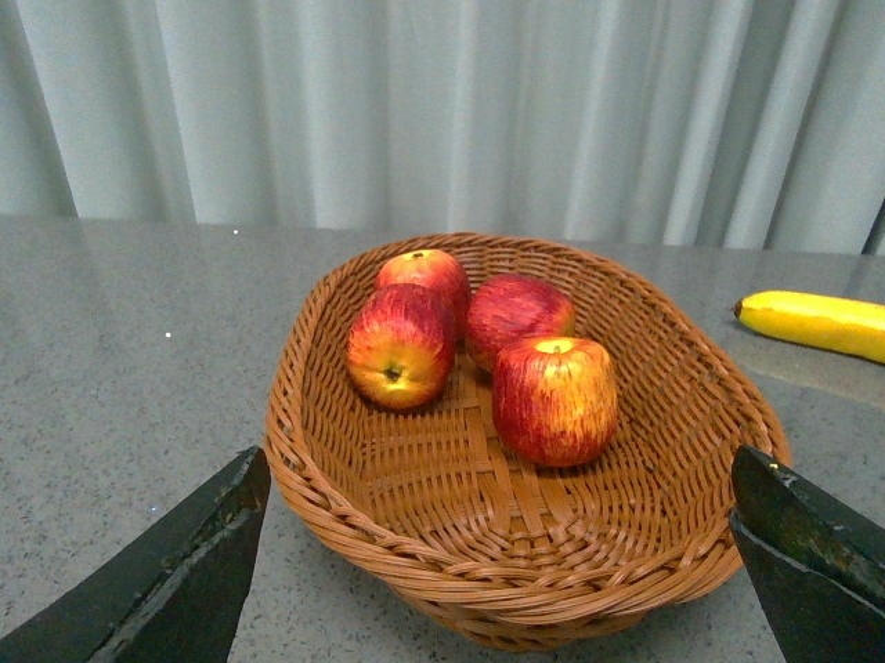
**Question:** Gripper aimed at the apple basket at pixel (x=523, y=555), within 2 inches? Reply YES or NO.
**Answer:** NO

**Question:** Identify whether the banana at pixel (x=819, y=321) is left or right of the gripper in the image.
**Answer:** right

**Question:** How far in the gripper's pointing direction does the banana at pixel (x=819, y=321) lie beyond the fingertips? Use inches. Number only.
**Answer:** 12.0

**Question:** how far do I still have to push forward to be even with the apple basket at pixel (x=523, y=555)
Use inches. Number only.
**Answer:** 3.5

